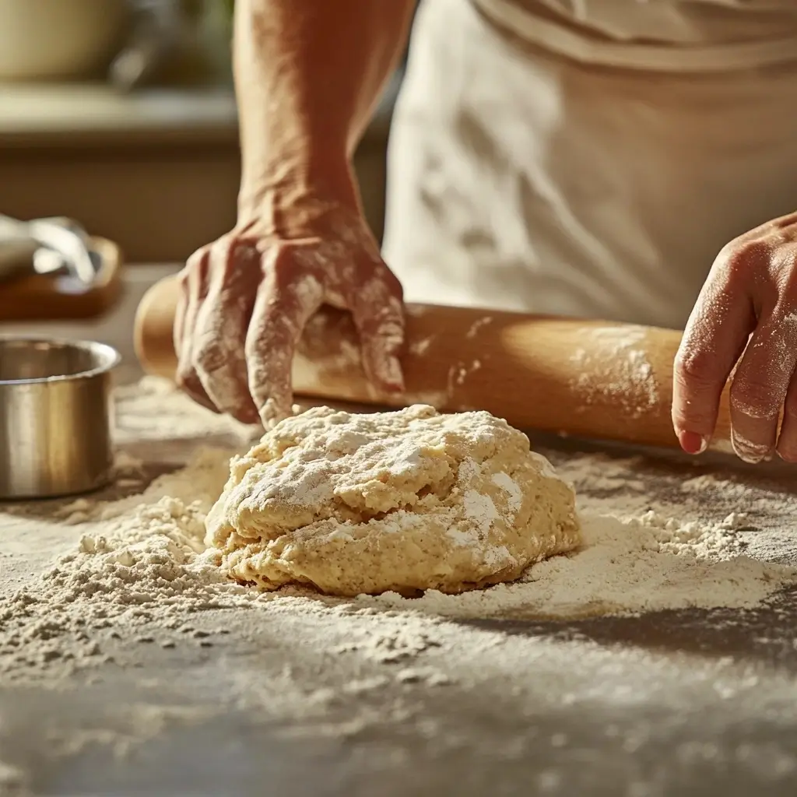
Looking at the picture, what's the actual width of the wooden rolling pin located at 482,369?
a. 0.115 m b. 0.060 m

b.

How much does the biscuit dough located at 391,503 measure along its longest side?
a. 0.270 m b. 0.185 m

b.

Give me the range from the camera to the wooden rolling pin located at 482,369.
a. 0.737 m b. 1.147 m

b.

